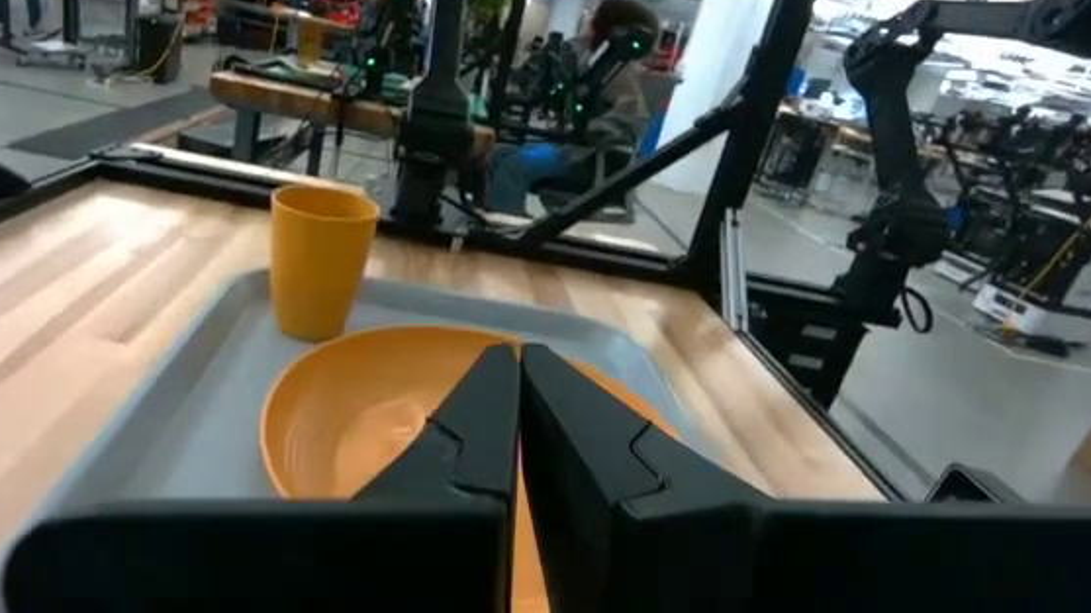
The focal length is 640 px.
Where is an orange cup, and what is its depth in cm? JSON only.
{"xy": [324, 220], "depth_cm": 44.3}
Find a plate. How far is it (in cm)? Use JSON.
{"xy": [359, 390], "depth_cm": 40.2}
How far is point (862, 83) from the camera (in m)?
0.869
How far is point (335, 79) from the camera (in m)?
1.910
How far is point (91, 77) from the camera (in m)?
5.072
